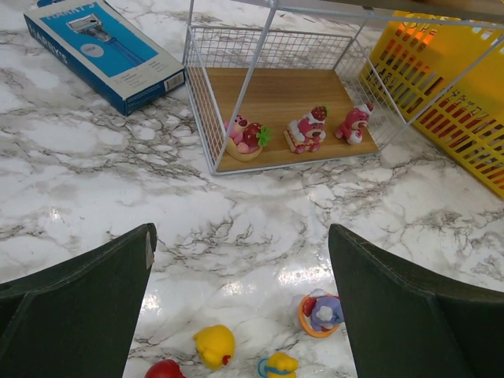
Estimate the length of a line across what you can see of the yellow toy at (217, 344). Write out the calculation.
Physical size ≈ 3.4 cm
Edges: (199, 354), (233, 337)
Size in the image = √((233 − 199)² + (354 − 337)²) = 38 px
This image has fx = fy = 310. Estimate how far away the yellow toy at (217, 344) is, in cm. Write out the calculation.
Distance = focal length × physical size / size in the image = 310 × 3.4 / 38 = 27.7 cm
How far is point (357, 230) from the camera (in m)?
0.45
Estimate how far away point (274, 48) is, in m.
0.59
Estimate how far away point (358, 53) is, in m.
0.67
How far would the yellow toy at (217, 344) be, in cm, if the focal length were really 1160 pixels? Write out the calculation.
Distance = focal length × physical size / size in the image = 1160 × 3.4 / 38 = 103.8 cm
